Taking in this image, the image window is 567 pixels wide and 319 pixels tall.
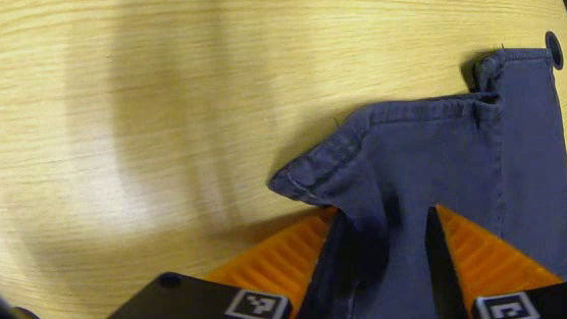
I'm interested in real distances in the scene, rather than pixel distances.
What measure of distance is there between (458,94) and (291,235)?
0.547 feet

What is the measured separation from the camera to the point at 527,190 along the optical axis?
9.39 inches

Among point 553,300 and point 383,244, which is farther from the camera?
point 383,244

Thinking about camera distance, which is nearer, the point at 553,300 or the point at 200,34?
the point at 553,300

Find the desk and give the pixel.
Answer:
[104, 47]

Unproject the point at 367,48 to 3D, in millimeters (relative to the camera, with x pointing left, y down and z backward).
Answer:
(-48, -74, -176)

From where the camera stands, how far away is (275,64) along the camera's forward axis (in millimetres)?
157

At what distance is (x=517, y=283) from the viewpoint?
72mm

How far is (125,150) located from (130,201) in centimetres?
2.4

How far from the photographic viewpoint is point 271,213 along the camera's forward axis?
0.158 meters

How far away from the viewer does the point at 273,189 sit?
0.155 metres

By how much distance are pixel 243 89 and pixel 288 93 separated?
0.076ft

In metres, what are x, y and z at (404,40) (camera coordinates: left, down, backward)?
(-0.076, -0.087, -0.186)

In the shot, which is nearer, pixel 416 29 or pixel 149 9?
pixel 149 9

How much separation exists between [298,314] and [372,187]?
10.1 centimetres

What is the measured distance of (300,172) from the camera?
0.503 ft

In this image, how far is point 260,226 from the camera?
0.156m

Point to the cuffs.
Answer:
(440, 139)

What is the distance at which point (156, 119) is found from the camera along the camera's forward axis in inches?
5.43
